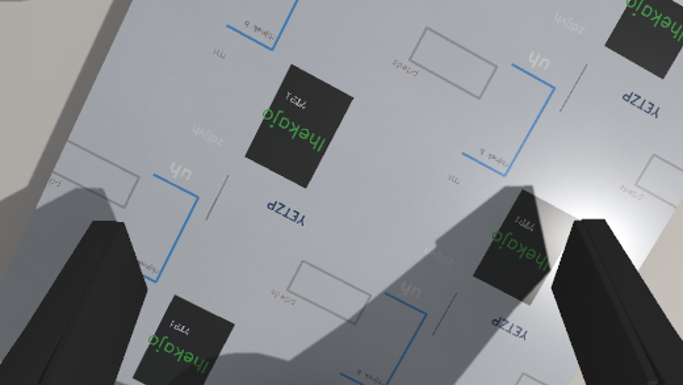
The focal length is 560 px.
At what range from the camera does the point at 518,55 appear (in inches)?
4.87

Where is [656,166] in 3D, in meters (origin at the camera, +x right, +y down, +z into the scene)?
(0.072, -0.006, 0.126)

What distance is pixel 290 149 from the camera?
0.416 feet

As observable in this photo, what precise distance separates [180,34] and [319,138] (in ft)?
0.12

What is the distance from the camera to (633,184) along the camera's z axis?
0.416 ft

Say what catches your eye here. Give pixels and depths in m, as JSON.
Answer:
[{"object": "book", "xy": [368, 183], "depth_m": 0.127}]

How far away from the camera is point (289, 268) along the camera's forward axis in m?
0.13

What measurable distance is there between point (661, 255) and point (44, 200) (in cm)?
15.3

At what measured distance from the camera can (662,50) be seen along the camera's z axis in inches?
4.85

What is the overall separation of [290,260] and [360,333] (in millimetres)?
24

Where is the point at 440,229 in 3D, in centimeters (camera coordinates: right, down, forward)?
(2.3, 0.9, 12.9)

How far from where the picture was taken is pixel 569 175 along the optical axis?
12.7 centimetres

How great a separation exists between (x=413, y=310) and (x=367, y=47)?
0.201 feet

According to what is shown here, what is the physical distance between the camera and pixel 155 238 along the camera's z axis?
5.10 inches

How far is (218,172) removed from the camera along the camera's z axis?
0.13 meters
